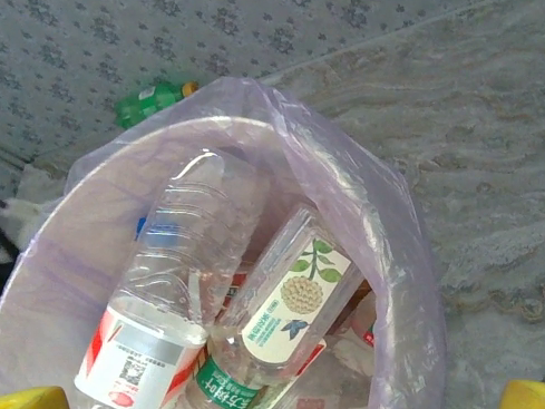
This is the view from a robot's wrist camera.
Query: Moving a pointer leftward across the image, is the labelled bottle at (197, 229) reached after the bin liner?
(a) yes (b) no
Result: b
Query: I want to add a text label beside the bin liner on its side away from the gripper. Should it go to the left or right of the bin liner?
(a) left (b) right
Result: a
